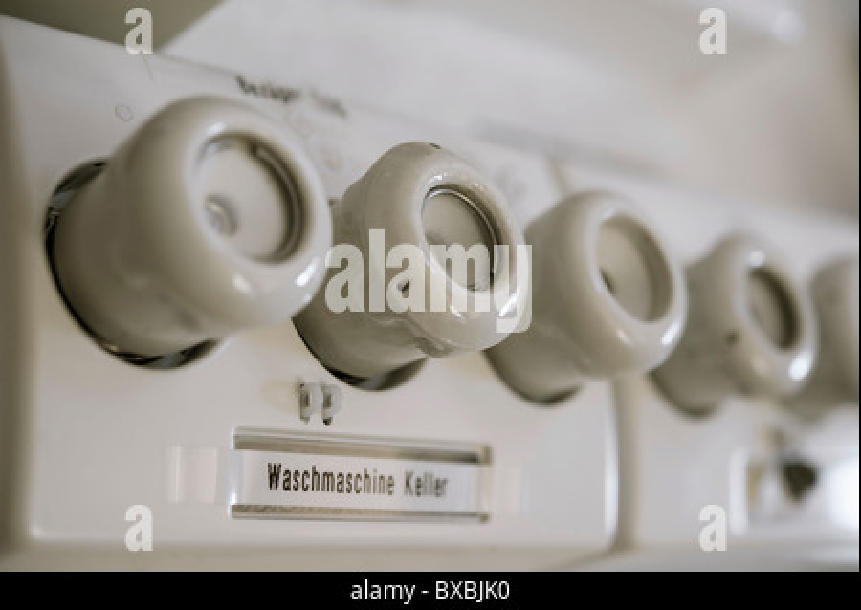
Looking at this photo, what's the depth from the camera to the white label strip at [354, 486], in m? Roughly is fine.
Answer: Maybe 0.30 m.
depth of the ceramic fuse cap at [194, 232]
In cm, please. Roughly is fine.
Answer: That's 25 cm.
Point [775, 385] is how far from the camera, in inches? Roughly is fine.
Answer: It's 14 in away.
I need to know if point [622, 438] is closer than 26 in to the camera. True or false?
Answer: true
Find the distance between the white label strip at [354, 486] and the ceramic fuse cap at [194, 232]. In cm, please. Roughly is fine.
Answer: roughly 7 cm
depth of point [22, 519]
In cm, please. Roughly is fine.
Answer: I'd estimate 26 cm.
